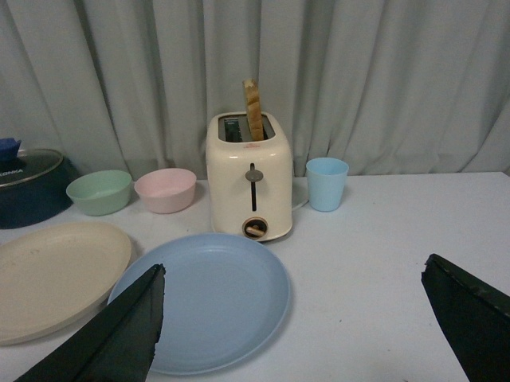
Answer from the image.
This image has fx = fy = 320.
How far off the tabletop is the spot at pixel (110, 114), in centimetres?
15.2 cm
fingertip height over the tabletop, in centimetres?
25.3 cm
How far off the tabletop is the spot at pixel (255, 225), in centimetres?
4.5 cm
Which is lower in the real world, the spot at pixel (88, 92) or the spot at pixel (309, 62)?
The spot at pixel (88, 92)
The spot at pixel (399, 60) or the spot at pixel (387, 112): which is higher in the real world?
The spot at pixel (399, 60)
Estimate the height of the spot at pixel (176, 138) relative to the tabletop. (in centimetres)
10.7 cm
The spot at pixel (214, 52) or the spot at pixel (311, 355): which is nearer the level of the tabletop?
The spot at pixel (311, 355)
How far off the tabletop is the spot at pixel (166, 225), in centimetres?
0.0 cm
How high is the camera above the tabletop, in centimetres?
32.3 cm
